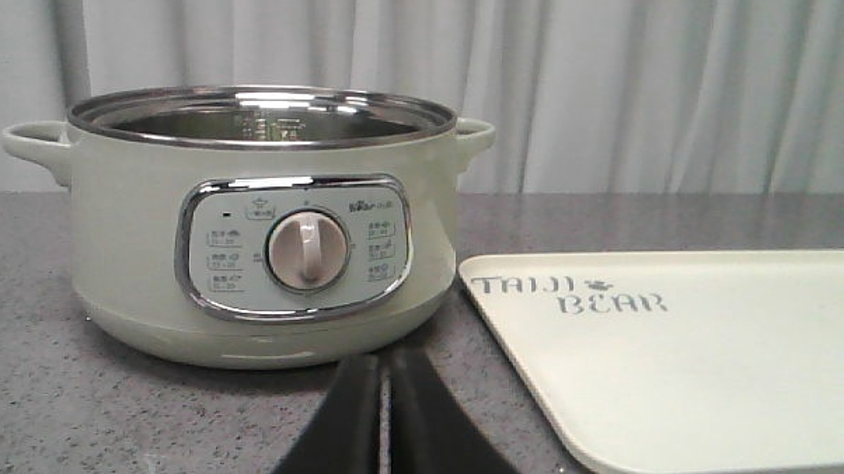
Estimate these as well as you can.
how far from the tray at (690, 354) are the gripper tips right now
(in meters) ~0.363 meters
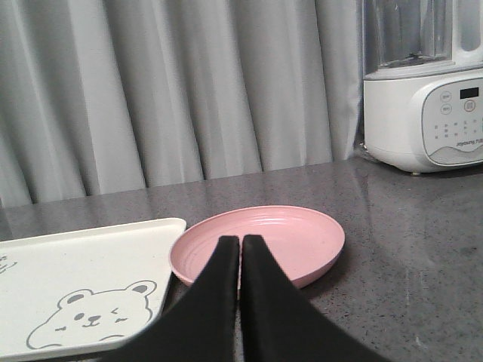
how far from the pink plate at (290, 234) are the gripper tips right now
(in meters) ~0.355 meters
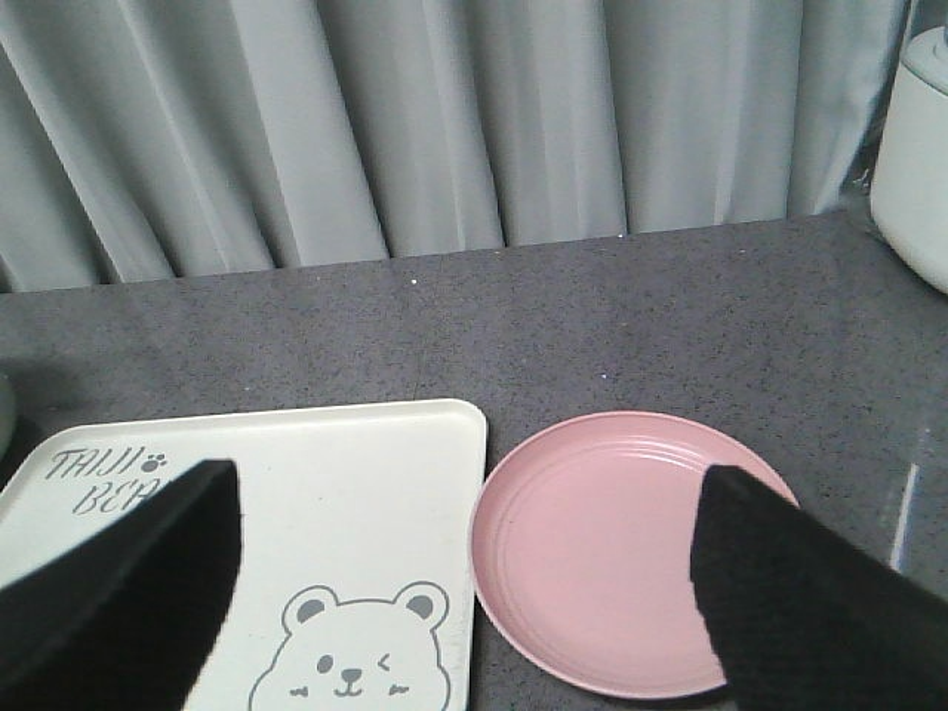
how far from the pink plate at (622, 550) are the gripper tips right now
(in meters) ~0.360 meters
